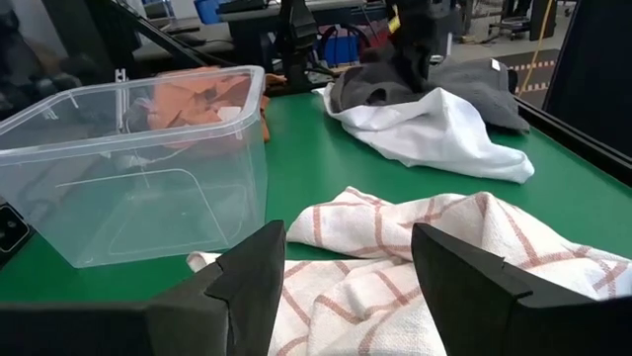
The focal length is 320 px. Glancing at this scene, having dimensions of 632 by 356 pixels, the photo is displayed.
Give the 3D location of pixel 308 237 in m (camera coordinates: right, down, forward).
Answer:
(-0.006, 0.057, 0.318)

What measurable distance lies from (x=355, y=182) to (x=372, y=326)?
0.273m

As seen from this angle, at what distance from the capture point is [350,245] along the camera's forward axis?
30.3cm

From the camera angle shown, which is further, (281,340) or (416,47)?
(416,47)

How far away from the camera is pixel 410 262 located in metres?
0.286

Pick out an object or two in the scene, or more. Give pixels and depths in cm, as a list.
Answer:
- checked towel (396, 287): 24.7 cm

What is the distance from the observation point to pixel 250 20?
2.291 ft

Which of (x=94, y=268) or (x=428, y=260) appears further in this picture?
(x=94, y=268)

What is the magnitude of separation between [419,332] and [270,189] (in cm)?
30.9

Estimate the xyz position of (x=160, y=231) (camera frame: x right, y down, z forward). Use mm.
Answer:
(-154, 52, 319)

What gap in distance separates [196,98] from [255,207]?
0.580 feet

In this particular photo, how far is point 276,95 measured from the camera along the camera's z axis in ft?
2.473

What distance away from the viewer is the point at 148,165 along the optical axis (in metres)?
0.267

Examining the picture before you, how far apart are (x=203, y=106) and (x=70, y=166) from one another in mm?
174

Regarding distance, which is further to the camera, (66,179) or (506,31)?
(506,31)

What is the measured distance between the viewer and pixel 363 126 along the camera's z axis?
1.644 ft

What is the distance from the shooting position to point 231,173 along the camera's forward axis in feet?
0.926

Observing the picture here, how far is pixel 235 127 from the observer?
0.251 metres
